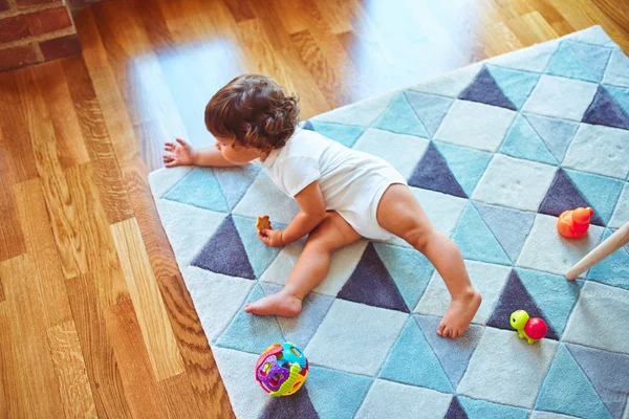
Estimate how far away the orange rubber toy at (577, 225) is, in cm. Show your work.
Edge pixels: (556, 223), (590, 223)
True size ~ 6.9 cm
Apparent size = 590 - 556 = 34 px
Focal length ~ 580 px
Depth = focal length * true size / apparent size = 580 * 6.9 / 34 = 117.7 cm
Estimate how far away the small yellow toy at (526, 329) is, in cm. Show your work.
Edge pixels: (509, 316), (546, 335)
True size ~ 7.7 cm
Apparent size = sqrt((546 - 509)**2 + (335 - 316)**2) = 42 px
Depth = focal length * true size / apparent size = 580 * 7.7 / 42 = 106.3 cm
